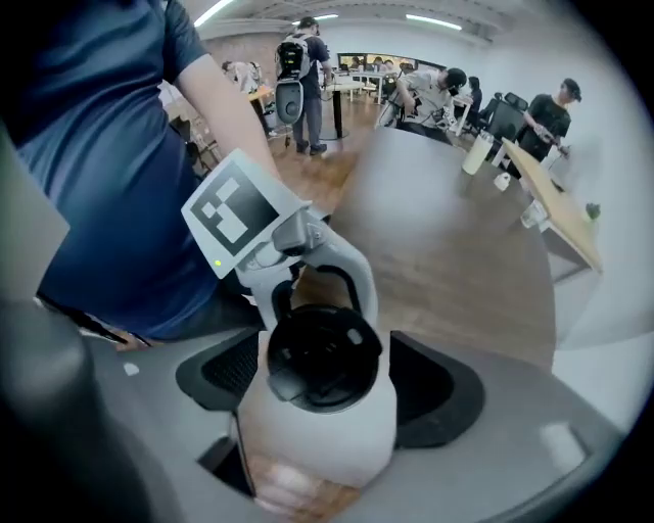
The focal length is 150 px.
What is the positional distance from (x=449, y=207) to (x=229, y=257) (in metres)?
0.51

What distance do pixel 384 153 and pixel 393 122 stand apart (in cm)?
124.1

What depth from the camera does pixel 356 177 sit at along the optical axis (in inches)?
16.90

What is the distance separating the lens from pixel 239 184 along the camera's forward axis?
106mm

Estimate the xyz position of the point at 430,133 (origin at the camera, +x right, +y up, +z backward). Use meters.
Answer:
(0.837, 0.975, -0.878)

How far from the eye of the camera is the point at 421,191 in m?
0.39

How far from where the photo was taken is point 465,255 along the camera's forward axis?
11.66 inches

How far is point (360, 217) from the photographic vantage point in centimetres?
37.0

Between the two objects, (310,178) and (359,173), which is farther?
(310,178)

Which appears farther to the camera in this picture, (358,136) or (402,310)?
(358,136)

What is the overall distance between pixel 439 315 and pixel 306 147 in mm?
2323

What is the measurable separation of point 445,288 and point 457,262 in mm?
79

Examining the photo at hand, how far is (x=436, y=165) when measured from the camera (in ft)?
1.41

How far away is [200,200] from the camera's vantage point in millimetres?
104

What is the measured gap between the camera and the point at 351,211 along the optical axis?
379mm

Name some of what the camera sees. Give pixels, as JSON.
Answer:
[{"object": "lid", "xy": [325, 355]}]

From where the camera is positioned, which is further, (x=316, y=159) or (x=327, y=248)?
(x=316, y=159)

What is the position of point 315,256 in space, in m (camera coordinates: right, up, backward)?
(-0.009, -0.001, -0.143)
